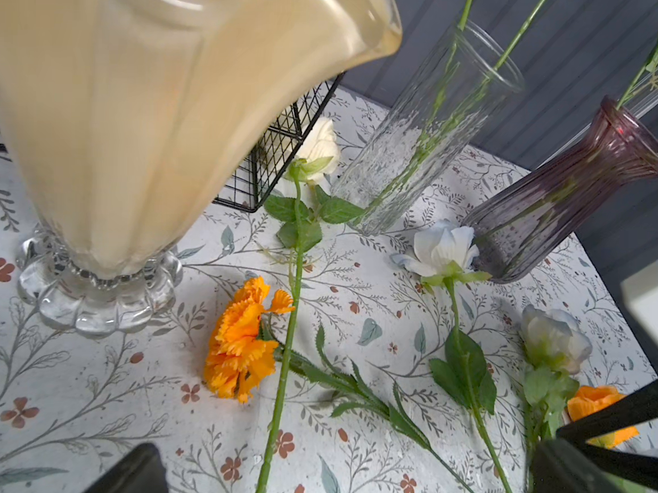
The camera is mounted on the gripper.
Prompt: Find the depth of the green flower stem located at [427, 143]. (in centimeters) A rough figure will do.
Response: Depth: 33 cm.

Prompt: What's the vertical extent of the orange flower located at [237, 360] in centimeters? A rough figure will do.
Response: It's 5 cm tall.

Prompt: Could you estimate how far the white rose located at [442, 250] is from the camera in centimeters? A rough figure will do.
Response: The depth is 39 cm.

